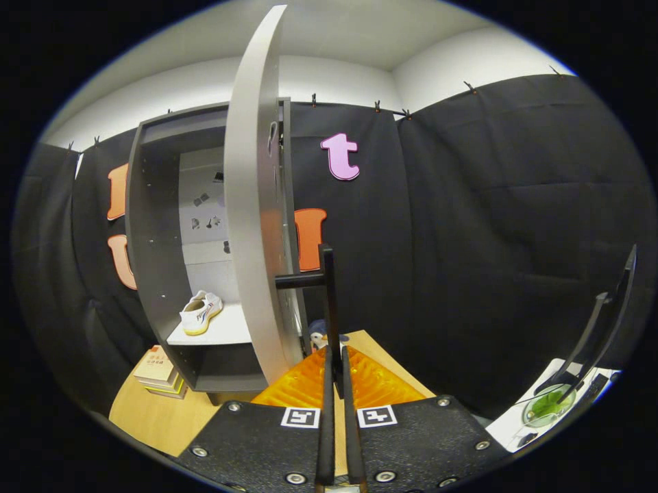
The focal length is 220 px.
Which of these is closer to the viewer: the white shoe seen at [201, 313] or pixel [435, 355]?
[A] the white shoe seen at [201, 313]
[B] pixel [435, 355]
A
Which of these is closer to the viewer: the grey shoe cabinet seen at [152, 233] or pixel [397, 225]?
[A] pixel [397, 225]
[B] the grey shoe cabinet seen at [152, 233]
B
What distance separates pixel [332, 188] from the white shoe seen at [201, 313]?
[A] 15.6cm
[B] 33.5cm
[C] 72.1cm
C
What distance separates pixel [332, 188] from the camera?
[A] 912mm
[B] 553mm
A
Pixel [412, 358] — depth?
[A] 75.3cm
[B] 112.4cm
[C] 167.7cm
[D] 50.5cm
B
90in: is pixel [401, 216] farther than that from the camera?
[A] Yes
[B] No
B
